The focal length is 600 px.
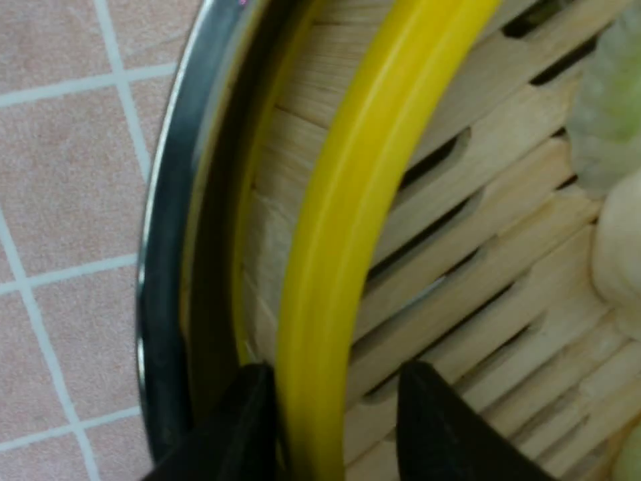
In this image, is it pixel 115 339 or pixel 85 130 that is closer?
pixel 85 130

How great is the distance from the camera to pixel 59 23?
0.393 feet

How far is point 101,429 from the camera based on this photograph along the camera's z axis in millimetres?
160

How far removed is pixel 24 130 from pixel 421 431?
9.8 centimetres

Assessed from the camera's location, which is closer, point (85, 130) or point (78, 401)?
point (85, 130)

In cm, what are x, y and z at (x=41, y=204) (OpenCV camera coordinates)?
(-6.1, -0.8, 13.2)

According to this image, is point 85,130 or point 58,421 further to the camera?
point 58,421

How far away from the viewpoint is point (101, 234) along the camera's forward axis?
0.455ft

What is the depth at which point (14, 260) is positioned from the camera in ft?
0.443

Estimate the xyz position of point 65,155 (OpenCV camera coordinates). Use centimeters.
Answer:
(-5.5, -1.8, 12.9)

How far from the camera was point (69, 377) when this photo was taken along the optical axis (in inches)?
5.94

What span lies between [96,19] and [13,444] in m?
0.108

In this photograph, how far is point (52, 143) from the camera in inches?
5.01

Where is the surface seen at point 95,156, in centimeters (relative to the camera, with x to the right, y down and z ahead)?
(-4.9, -1.8, 13.1)

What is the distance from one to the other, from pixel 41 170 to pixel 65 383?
56 mm

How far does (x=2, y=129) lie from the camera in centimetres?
12.3

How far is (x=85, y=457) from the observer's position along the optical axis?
6.40 inches

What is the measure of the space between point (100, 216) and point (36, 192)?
0.014 metres

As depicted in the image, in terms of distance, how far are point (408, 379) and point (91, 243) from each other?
8.0cm

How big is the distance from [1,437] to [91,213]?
65 millimetres

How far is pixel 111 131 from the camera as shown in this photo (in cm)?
13.1
